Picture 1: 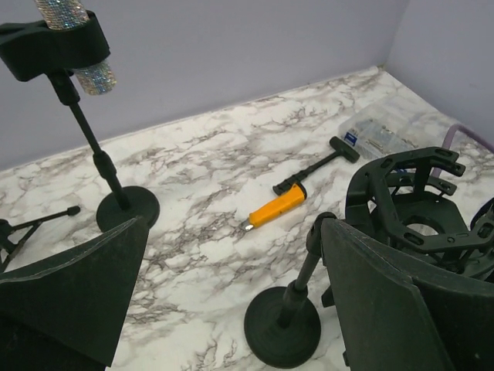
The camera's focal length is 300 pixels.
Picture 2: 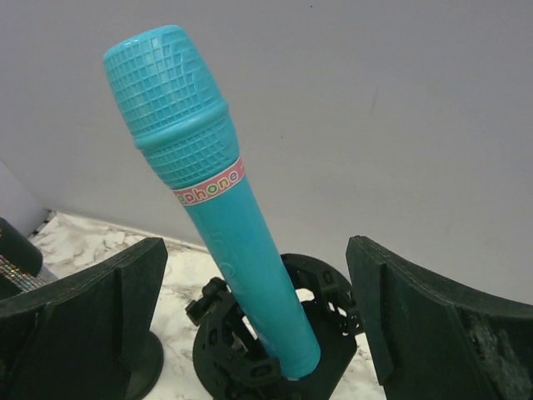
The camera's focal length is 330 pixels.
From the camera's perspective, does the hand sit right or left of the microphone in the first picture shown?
right
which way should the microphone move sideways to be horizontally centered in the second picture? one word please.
right
